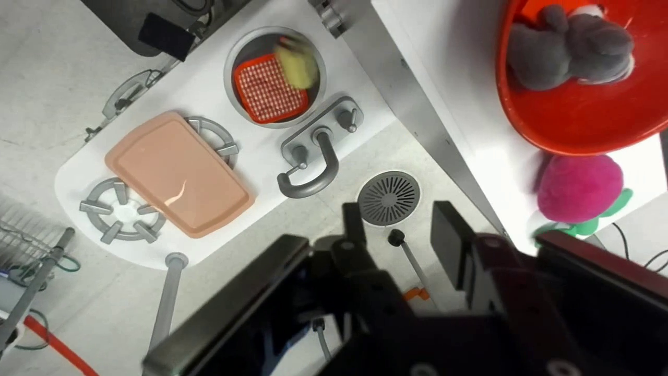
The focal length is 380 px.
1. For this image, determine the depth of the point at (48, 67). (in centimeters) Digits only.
96.8
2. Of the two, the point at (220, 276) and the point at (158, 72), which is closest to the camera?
point at (158, 72)
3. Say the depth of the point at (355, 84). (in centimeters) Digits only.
64.4
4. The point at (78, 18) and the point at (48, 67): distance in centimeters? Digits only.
15.3
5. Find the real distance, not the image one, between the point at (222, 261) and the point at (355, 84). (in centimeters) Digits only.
99.6
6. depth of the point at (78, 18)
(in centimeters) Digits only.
92.5
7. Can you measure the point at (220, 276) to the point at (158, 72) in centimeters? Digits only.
98.0
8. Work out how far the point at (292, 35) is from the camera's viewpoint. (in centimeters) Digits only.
58.9
